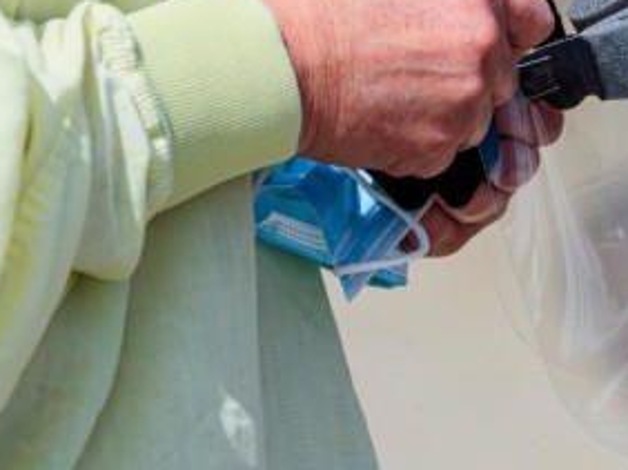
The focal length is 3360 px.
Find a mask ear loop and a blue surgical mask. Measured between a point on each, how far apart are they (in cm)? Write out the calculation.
Mask ear loop: at (404, 219), depth ≈ 142.9 cm
Blue surgical mask: at (339, 223), depth ≈ 142.1 cm
Offset in the image plane ≈ 2.7 cm
Depth offset = 142.9 - 142.1 = 0.8 cm
Straight-line distance = √(offset in the image plane² + depth offset²) = √(2.7² + 0.8²) = 2.8 cm
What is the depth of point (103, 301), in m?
1.27
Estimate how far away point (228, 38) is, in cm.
125.4
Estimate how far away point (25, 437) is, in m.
1.26
